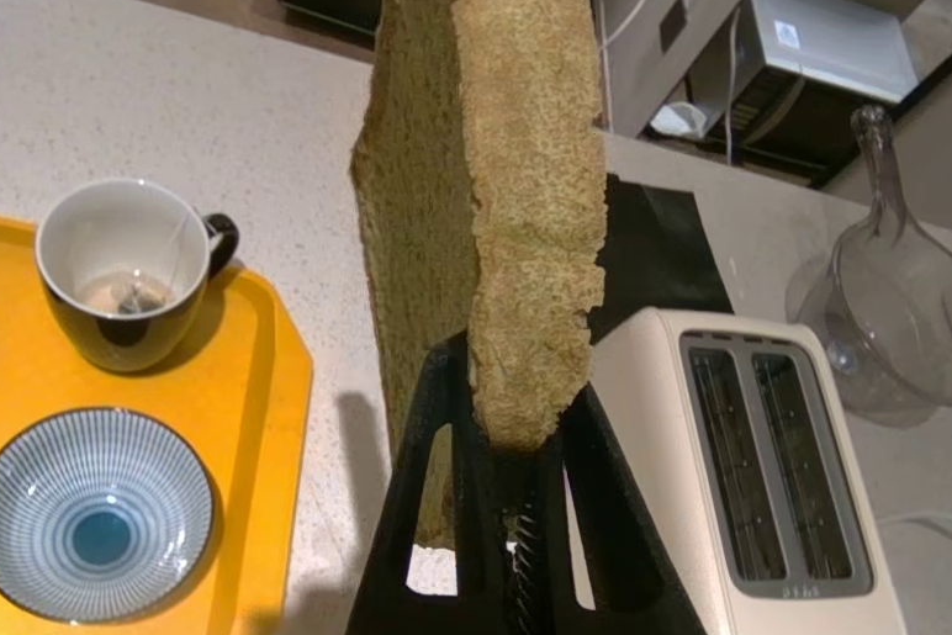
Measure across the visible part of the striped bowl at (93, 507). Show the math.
Physical size: about 10.9 cm
Opposite edges: (93, 408), (93, 622)
Size in pixels = 622 - 408 = 214 px
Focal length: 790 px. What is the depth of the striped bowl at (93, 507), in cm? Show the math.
Distance = focal length * physical size / size in pixels = 790 * 10.9 / 214 = 40.2 cm
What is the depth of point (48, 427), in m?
0.402
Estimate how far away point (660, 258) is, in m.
0.647
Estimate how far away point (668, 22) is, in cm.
183.5
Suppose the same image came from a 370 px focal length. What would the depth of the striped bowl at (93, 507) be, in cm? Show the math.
Distance = focal length * physical size / size in pixels = 370 * 10.9 / 214 = 18.8 cm
